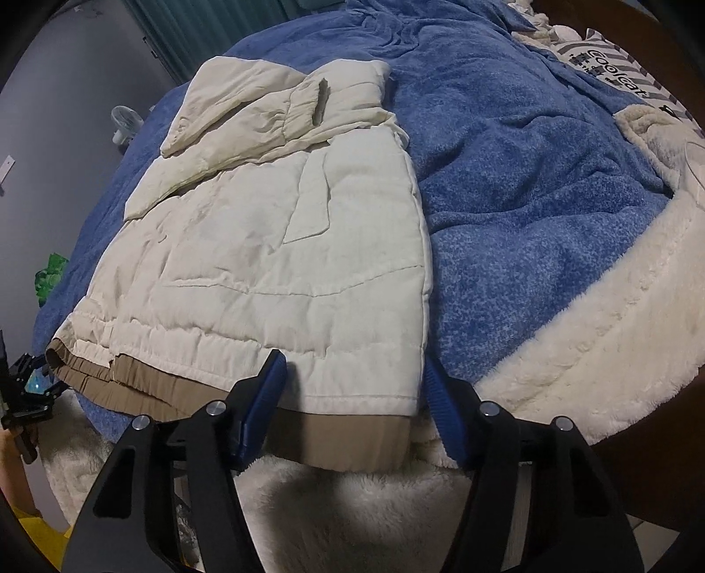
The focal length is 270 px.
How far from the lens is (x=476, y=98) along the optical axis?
0.279 metres

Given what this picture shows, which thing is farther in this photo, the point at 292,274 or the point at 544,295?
the point at 292,274

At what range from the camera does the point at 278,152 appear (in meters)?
0.324

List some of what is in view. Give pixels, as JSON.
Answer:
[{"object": "striped pillow", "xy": [617, 66]}, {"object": "white fleece blanket", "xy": [594, 331]}]

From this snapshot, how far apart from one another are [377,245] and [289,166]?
0.661 feet

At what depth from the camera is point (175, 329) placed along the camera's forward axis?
0.156m

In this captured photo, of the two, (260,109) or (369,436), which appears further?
(260,109)

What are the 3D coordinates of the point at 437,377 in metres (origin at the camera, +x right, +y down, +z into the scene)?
(0.032, 0.034, 0.096)

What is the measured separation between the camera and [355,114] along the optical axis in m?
0.292

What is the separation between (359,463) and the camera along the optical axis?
90 millimetres

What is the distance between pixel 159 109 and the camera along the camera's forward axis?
0.757 metres

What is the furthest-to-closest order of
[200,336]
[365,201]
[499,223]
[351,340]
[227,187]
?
[227,187] > [499,223] > [365,201] > [200,336] > [351,340]

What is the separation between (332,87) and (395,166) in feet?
0.871

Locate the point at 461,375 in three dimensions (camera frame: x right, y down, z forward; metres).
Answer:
(0.055, 0.043, 0.124)

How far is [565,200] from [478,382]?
0.695ft

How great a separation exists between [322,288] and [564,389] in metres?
0.144

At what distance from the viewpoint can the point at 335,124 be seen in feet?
0.977

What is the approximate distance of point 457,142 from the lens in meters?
0.256
